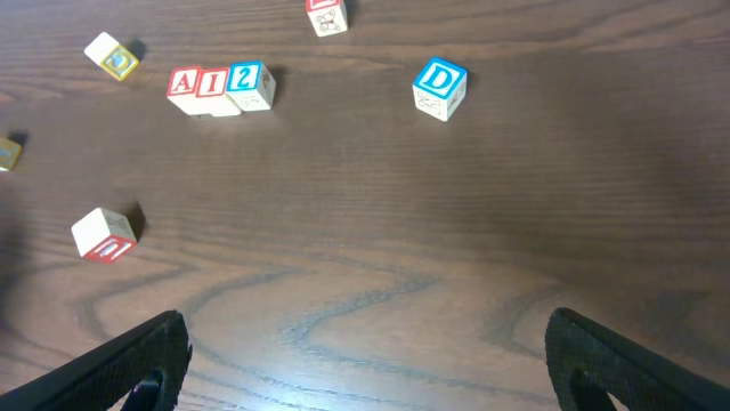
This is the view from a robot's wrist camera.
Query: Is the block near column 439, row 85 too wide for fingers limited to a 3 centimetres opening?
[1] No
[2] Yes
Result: 2
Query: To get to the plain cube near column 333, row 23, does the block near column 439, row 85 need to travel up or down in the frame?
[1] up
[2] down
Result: 1
